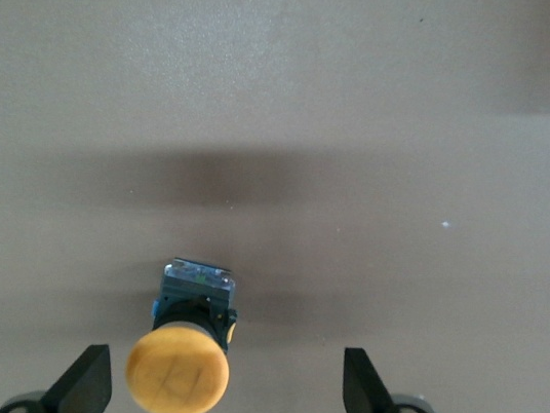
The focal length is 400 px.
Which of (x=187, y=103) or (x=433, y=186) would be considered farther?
(x=433, y=186)

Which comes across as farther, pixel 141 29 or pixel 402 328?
pixel 402 328

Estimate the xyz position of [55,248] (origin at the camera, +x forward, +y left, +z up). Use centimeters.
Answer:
(20.7, 11.8, -2.2)

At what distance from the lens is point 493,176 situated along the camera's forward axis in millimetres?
220

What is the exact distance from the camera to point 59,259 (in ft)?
0.69

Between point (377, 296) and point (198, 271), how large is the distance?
0.10m

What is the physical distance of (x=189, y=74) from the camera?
19.4cm

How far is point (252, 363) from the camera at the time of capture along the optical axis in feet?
0.77

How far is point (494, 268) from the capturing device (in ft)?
0.77

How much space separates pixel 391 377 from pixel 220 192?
15.5cm

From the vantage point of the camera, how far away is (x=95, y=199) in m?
0.20

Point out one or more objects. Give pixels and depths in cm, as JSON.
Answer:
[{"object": "yellow button", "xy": [179, 373], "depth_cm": 14.1}]

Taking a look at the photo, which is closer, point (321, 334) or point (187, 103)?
point (187, 103)

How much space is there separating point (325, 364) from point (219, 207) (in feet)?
0.38

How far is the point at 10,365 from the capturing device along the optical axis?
0.722 ft

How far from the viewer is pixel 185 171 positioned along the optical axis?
0.20 meters

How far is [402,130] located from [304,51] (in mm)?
65

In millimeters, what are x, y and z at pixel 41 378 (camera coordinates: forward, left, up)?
(224, 137, -101)
